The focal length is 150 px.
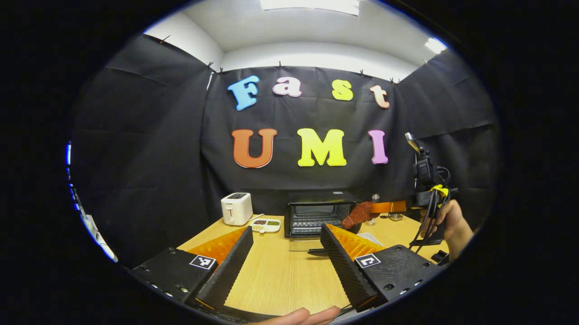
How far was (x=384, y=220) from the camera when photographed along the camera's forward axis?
2.058 feet

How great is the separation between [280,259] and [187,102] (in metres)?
1.100

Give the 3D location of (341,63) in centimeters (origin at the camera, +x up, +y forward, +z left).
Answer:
(115.0, 101.7, -53.7)

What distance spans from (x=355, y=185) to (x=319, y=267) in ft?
2.322

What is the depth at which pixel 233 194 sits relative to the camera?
2.574 ft

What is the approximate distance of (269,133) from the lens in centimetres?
95.8

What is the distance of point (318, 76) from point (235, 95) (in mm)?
715

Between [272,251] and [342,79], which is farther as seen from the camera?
[342,79]

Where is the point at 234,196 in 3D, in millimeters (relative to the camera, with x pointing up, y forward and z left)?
(-189, 735, 286)

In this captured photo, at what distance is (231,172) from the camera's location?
0.920m

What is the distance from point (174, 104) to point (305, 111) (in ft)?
2.992

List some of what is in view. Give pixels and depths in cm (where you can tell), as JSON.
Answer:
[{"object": "wooden table", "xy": [289, 280]}, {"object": "electric oven", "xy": [319, 219], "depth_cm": 67.1}, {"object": "white toaster", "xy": [236, 208], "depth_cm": 63.9}]

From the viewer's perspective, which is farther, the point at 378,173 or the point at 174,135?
the point at 378,173

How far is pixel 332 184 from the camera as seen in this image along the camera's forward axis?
3.017ft

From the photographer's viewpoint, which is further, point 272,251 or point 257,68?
point 257,68

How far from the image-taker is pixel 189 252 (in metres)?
0.070

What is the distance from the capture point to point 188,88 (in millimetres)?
678

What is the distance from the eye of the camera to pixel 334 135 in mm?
960
